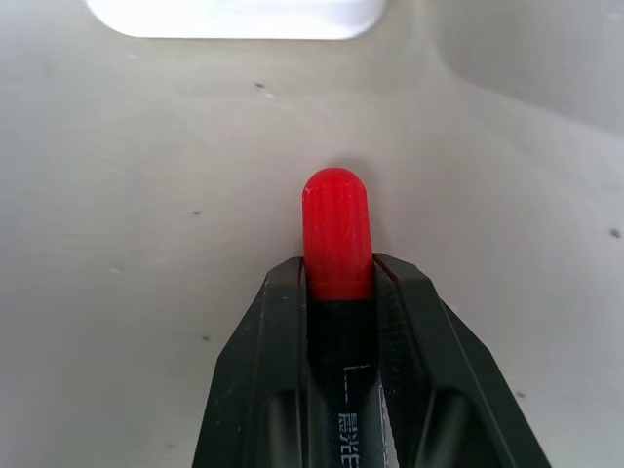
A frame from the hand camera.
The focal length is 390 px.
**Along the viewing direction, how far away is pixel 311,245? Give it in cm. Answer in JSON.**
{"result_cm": 9.2}

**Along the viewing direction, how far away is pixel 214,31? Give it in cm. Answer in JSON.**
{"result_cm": 12.1}

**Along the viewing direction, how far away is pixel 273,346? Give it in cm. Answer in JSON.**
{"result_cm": 6.4}

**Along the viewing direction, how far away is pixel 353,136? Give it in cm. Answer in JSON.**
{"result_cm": 11.8}

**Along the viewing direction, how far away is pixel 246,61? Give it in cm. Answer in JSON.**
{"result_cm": 12.1}

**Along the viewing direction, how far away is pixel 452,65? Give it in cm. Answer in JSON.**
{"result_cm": 12.5}

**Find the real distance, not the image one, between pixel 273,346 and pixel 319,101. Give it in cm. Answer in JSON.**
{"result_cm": 8.2}

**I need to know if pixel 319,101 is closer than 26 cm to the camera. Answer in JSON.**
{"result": true}

